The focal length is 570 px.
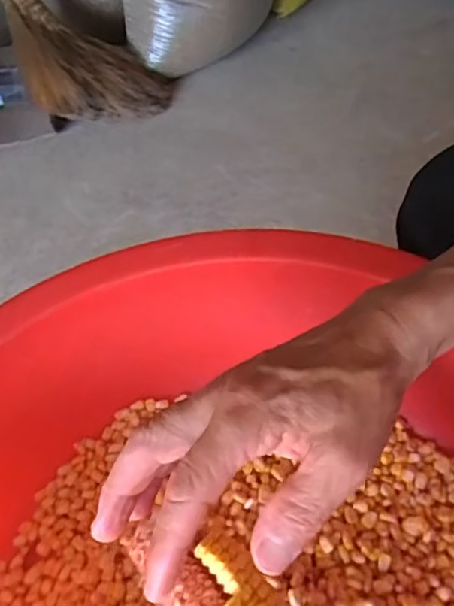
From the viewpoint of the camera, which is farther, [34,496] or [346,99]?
[346,99]

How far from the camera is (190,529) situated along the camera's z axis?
246 mm

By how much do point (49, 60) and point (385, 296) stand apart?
1.125 m

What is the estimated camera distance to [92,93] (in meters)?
1.212

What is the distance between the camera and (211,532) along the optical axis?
283 mm

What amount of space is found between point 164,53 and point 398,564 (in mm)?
1195

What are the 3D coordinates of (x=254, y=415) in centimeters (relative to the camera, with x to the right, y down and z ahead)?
(1.2, 4.8, 25.1)

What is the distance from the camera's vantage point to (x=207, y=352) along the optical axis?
47.6 centimetres

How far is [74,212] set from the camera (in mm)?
1150

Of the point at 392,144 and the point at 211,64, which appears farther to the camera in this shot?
the point at 211,64

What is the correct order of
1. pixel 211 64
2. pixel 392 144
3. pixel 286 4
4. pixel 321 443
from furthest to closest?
1. pixel 286 4
2. pixel 211 64
3. pixel 392 144
4. pixel 321 443

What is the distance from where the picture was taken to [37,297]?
41.1 centimetres

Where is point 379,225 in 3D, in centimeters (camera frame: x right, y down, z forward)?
(27.9, -14.4, 104.4)

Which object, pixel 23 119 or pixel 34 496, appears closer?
pixel 34 496

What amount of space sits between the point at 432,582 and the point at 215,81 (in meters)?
1.149

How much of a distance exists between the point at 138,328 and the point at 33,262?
2.170 feet

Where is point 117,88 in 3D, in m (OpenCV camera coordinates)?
(-0.240, -0.473, 1.231)

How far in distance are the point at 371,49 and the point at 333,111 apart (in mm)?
232

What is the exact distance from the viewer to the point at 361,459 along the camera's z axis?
0.247m

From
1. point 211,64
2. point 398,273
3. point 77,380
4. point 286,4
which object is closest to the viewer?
point 398,273

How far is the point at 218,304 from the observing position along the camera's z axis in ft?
1.463

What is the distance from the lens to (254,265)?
0.418 m

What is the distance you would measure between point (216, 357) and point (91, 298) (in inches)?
4.70
